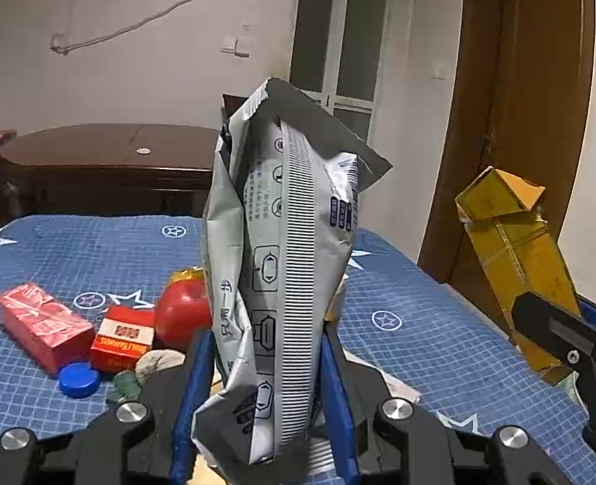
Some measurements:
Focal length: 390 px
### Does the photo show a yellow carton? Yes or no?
yes

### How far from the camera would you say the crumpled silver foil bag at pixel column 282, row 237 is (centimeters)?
11.3 centimeters

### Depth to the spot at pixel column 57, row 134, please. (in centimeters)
147.0 centimeters

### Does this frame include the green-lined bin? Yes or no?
no

